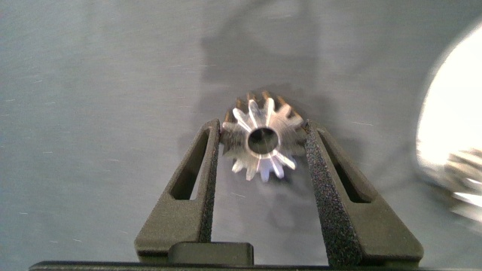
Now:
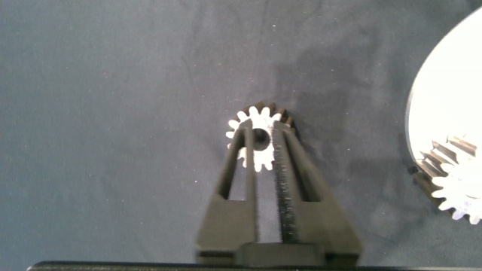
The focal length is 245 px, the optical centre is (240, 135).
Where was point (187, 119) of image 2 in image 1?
[161, 134]
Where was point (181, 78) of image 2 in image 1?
[150, 82]
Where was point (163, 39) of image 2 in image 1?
[121, 28]
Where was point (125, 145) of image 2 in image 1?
[74, 170]
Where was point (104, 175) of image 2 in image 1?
[46, 210]
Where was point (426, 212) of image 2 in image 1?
[429, 217]
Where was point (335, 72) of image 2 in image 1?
[347, 74]
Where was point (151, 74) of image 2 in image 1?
[107, 77]
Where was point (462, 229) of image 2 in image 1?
[460, 229]
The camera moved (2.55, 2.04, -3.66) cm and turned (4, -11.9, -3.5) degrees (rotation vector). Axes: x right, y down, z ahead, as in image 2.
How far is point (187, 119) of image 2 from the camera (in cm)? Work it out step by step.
Match in image 1: (161, 134)
Lens distortion: small
With the camera's turn undone = (161, 134) rotated by (-4, 11.9, 3.5) degrees = (214, 148)
Parallax in y = 148 − 119 = 29 px
Pixels from centre = 148 − 135 = 13 px
Depth = (focal length × move down − pixels from centre × move ahead) / parallax = (245 × 2.04 − 13 × (-3.66)) / 29 = (499.8 − (-47.58)) / 29 = 547.38 / 29 = 18.9 cm
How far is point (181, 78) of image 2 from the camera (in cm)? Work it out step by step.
Match in image 1: (150, 82)
Lens distortion: small
With the camera's turn undone = (150, 82) rotated by (-4, 11.9, 3.5) degrees = (208, 98)
Parallax in x = 208 − 181 = 27 px
Pixels from centre = 208 − 240 = -32 px
Depth = (focal length × move right − pixels from centre × move ahead) / parallax = (245 × 2.55 − (-32) × (-3.66)) / 27 = (624.75 − 117.12) / 27 = 507.63 / 27 = 18.8 cm
